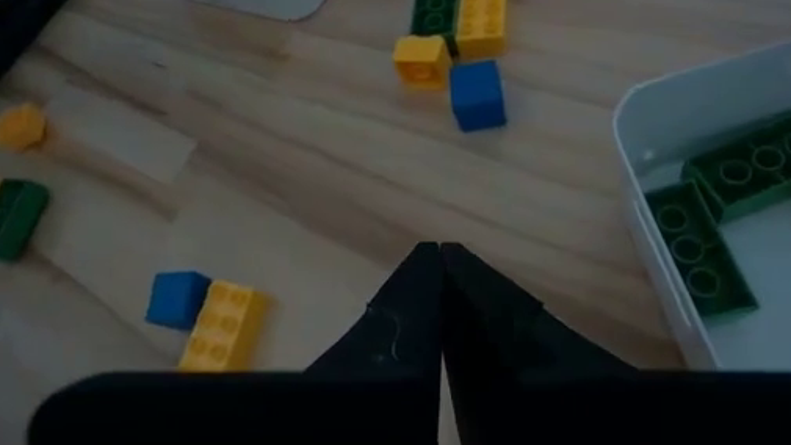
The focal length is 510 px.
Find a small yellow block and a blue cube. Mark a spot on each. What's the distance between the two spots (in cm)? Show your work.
Small yellow block: at (422, 57), depth: about 32.5 cm
Blue cube: at (476, 93), depth: about 30.2 cm
Offset across the image: about 4.1 cm
Depth offset = 32.5 - 30.2 = 2.3 cm
Distance = sqrt(offset across the image^2 + depth offset^2) = sqrt(4.1^2 + 2.3^2) = 4.7 cm
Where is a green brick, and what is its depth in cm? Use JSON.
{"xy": [7, 226], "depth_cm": 39.7}
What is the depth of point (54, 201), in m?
0.423
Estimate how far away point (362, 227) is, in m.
0.321
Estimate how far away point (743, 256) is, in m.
0.244
